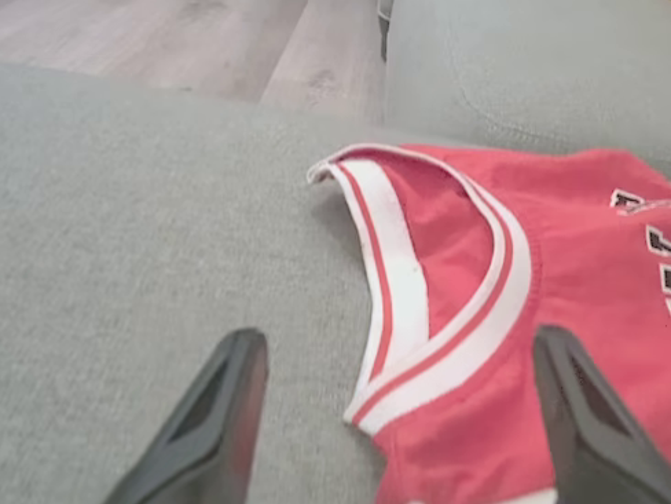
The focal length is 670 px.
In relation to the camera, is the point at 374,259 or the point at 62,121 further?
the point at 62,121

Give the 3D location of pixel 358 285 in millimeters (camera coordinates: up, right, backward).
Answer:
(-14, 9, -268)

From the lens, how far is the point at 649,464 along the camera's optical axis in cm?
7.4

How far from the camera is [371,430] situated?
0.201 meters

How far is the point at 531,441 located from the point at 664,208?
0.149 meters

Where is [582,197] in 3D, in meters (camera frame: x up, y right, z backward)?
(0.026, 0.116, -0.310)

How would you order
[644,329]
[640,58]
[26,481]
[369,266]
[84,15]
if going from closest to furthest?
[26,481], [644,329], [369,266], [640,58], [84,15]

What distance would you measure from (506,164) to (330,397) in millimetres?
144

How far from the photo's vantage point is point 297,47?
5.813 ft

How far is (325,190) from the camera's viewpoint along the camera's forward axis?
0.334 m

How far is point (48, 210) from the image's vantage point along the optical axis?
28.8 centimetres

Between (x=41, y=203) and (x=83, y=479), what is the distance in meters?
0.146

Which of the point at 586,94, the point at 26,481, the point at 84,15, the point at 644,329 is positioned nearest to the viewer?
the point at 26,481

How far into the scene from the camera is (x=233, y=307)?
0.816 feet

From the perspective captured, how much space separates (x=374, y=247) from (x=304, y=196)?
0.222 ft

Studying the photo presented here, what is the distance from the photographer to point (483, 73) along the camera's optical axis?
68.8 centimetres

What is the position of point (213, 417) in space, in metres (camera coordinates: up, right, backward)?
(-0.021, -0.015, -0.084)

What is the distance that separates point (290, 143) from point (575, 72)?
1.383 feet

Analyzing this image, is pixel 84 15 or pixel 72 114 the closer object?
pixel 72 114

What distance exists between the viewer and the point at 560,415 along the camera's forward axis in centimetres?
8.9

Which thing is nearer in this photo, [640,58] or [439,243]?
[439,243]

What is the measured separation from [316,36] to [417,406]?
180.9 centimetres

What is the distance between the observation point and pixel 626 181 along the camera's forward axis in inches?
12.89
